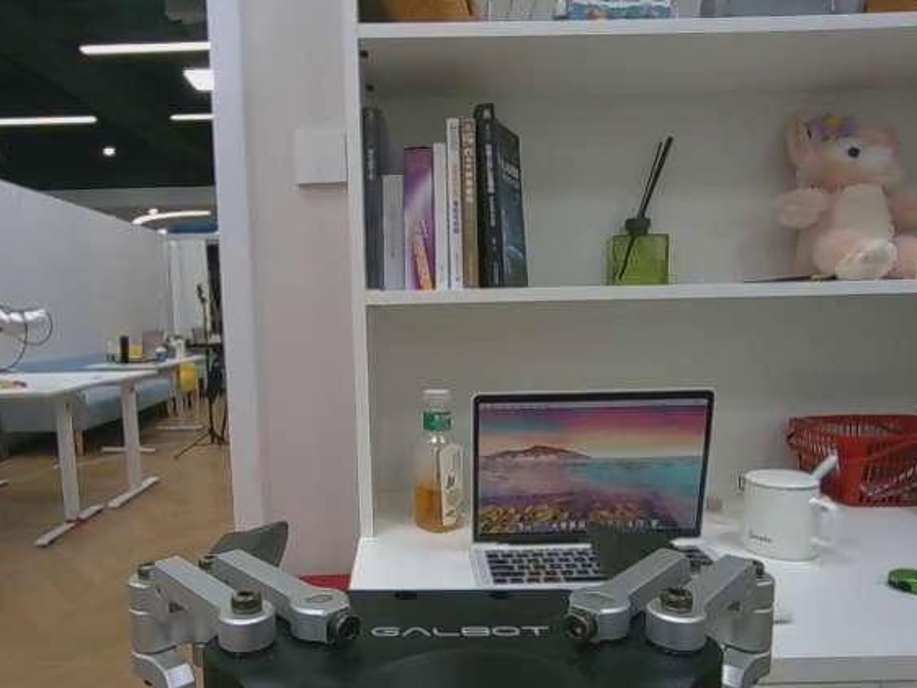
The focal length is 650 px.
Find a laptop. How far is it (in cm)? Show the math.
Location: (589, 487)
Opposite edges: (473, 488), (703, 488)
Size in the image = 703 - 473 = 230 px
True size ≈ 29.6 cm
Distance from the camera = focal length × true size / size in the image = 650 × 29.6 / 230 = 83.7 cm
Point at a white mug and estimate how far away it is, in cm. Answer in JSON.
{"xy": [783, 512], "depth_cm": 78.8}
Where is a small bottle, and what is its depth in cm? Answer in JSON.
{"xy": [438, 471], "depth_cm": 91.2}
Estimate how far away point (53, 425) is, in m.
4.493
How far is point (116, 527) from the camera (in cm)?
328.1
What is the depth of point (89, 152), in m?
5.936
